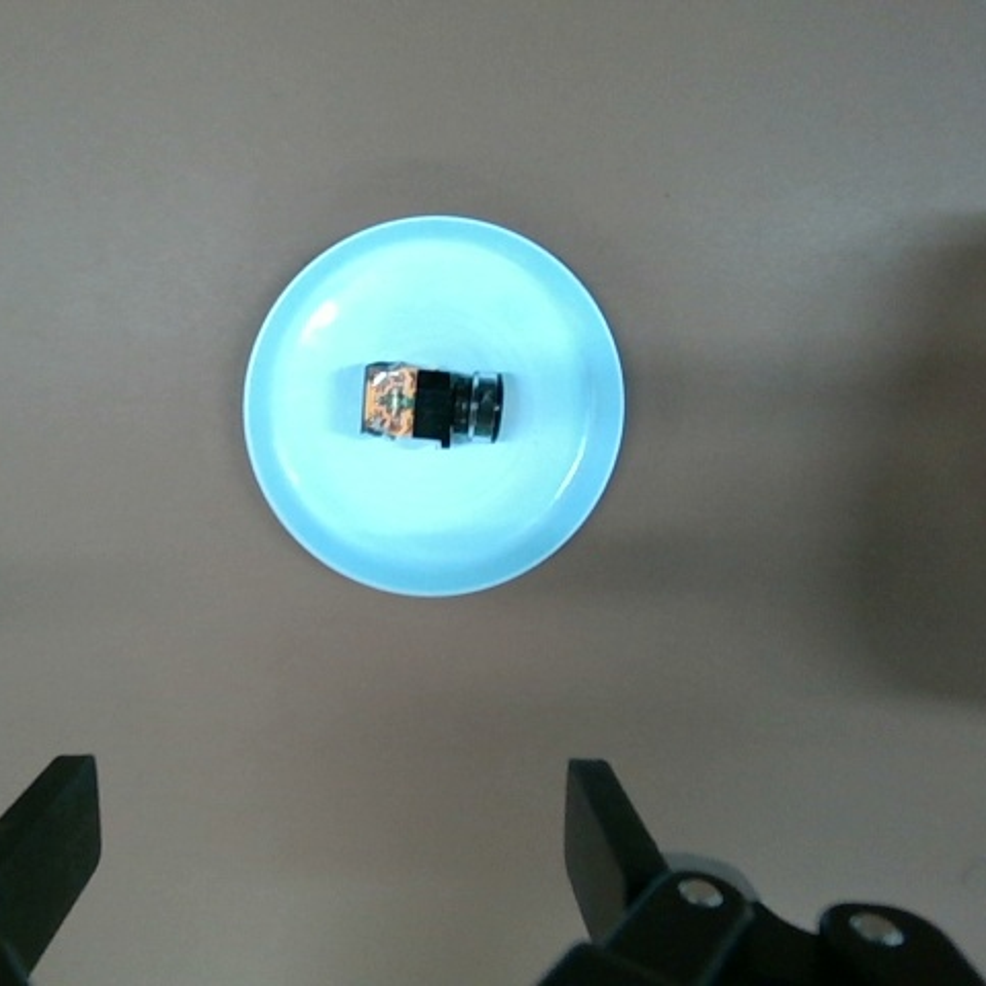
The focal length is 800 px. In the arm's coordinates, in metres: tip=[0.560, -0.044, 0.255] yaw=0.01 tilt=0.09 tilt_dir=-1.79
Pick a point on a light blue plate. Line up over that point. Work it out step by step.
Light blue plate: at (413, 518)
Going straight down, the gripper lands at: (372, 534)
Offset right in the picture ~ 0.022 m
Offset up in the picture ~ 0.008 m
Picture right, in the arm's axes = (cos(yaw), sin(yaw)) = (cos(0.01), sin(0.01)) = (1.000, 0.010)
Picture up, in the arm's axes = (-sin(yaw), cos(yaw)) = (-0.010, 1.000)
Move = offset right * picture right + offset up * picture up = 0.022 * (1.000, 0.010) + 0.008 * (-0.010, 1.000) = (0.022, 0.008) m
New position = tip + move = (0.560, -0.044) + (0.022, 0.008) = (0.582, -0.036) m
Distance to move = sqrt(0.022**2 + 0.008**2) = 0.023 m
Already lined up (within 0.02 m)? 0.023 >= 0.02, so no
